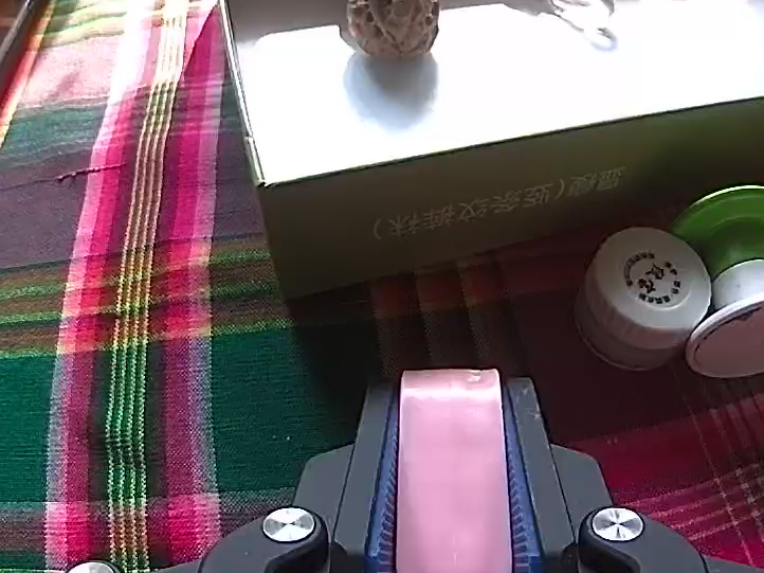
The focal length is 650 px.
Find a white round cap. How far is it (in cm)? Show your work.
Pixel: (646, 294)
Edge pixels: (591, 262), (690, 334)
Size in pixels = sqrt((690 - 591)^2 + (334 - 262)^2) = 122 px
Actual size ≈ 2.6 cm
Depth = focal length * actual size / size in pixels = 650 * 2.6 / 122 = 13.9 cm
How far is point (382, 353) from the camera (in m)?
0.139
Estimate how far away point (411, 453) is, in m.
0.101
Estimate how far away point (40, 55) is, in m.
0.203
